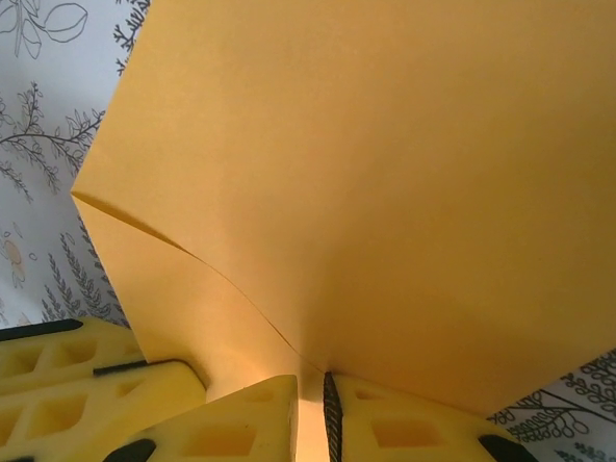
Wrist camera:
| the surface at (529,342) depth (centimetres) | 6.3 |
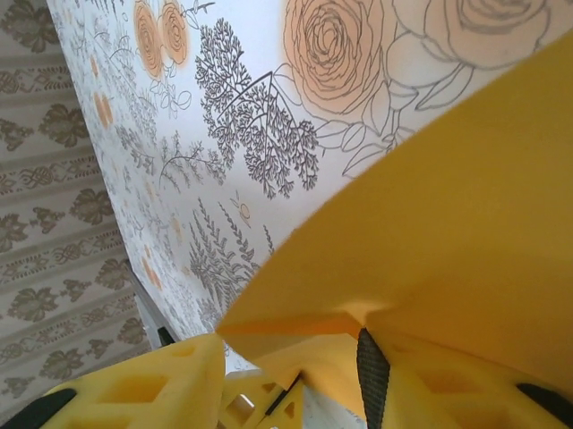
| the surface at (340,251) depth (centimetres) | 9.4 |
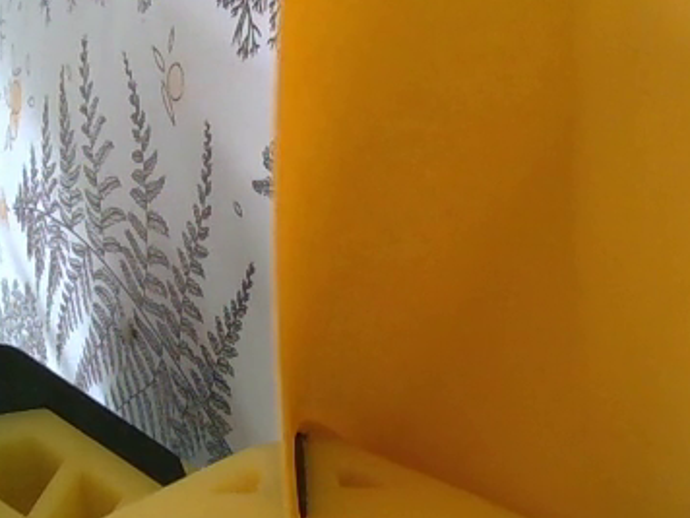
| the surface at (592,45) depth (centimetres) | 6.8 |
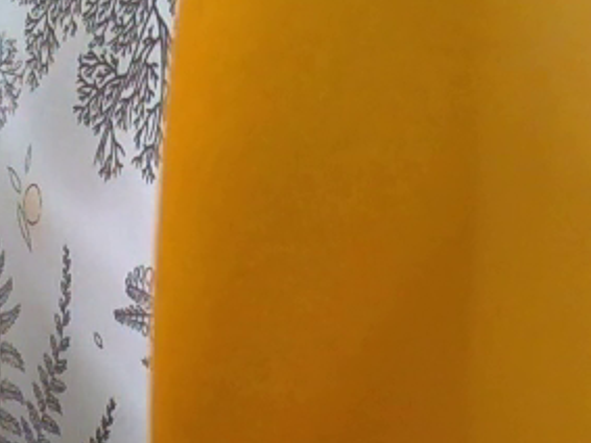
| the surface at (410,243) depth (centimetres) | 7.9 |
